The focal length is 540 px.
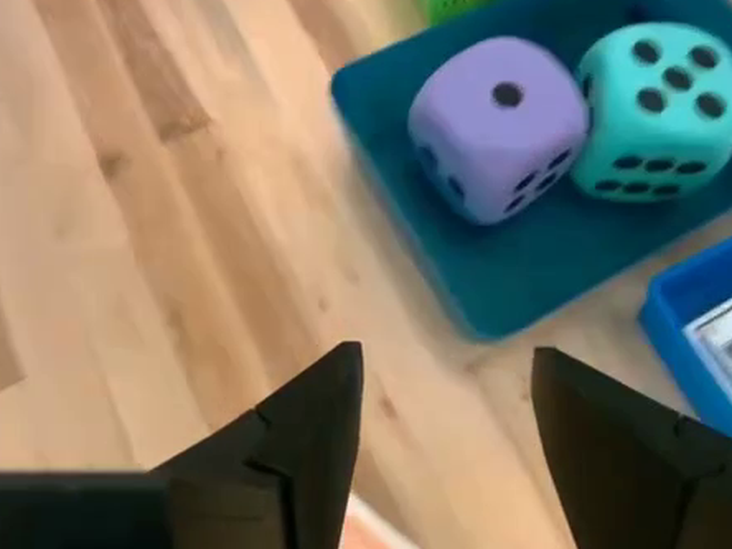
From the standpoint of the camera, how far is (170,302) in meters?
0.348

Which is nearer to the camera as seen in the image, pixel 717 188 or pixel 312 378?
pixel 312 378

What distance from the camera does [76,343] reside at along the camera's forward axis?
342 mm

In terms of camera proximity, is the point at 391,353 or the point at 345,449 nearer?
the point at 345,449

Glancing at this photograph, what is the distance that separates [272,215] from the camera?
364 millimetres

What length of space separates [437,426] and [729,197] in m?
0.254

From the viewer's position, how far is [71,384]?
0.334 m

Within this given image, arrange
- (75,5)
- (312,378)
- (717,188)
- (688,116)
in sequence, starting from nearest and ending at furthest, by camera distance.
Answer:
(312,378)
(688,116)
(717,188)
(75,5)

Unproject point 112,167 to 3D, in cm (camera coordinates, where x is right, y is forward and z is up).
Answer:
(-17.5, 38.0, 7.4)

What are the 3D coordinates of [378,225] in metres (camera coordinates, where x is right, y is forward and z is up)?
(0.009, 0.358, 0.033)

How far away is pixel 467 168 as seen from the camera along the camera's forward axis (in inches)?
11.41

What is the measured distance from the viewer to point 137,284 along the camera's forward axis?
35.3 cm

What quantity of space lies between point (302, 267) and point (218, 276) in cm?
5.4

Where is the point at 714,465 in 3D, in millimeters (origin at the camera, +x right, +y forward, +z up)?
(39, 58, -22)

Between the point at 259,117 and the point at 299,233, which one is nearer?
the point at 299,233

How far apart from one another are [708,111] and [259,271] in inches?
11.01

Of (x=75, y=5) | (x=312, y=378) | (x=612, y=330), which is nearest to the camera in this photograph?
(x=312, y=378)

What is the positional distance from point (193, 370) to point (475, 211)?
0.645 feet

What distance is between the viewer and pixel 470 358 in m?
0.328

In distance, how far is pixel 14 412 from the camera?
33.0 cm

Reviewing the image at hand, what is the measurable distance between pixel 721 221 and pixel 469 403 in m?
0.213

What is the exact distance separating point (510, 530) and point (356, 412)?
0.814 ft

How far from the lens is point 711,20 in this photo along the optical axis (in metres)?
0.334
